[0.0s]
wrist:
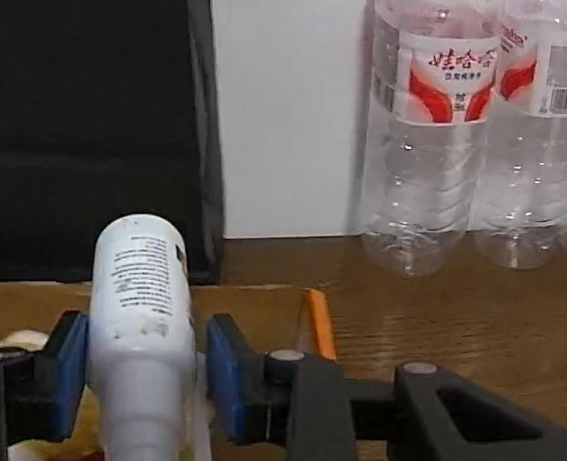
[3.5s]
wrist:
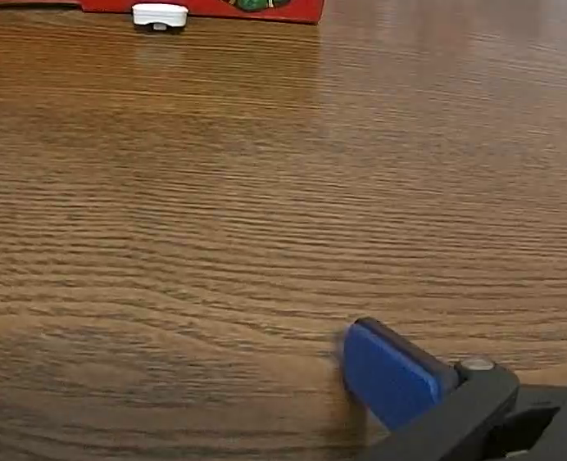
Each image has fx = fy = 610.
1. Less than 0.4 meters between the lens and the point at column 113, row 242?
Yes
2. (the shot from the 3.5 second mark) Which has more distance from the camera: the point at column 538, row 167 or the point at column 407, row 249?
Looks like the point at column 538, row 167.
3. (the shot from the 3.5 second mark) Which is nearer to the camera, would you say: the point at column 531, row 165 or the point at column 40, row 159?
Should be the point at column 40, row 159.
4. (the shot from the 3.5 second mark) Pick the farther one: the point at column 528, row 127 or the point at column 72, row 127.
The point at column 528, row 127, I'd say.
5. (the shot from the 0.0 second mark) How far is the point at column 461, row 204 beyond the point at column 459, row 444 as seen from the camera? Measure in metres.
Around 0.285 meters deeper.
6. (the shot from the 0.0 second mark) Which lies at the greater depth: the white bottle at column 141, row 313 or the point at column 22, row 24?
The point at column 22, row 24 is the farther one.
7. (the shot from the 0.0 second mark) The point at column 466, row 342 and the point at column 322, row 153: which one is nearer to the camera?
Looks like the point at column 466, row 342.
